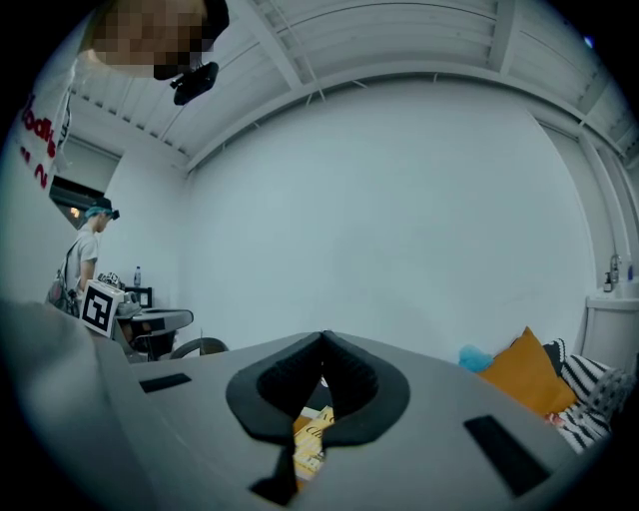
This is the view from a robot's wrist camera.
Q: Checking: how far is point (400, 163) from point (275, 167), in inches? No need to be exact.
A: about 34 inches
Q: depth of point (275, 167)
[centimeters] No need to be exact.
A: about 103 centimeters
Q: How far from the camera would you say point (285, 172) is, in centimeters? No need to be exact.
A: about 98 centimeters
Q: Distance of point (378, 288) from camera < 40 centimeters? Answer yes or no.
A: no
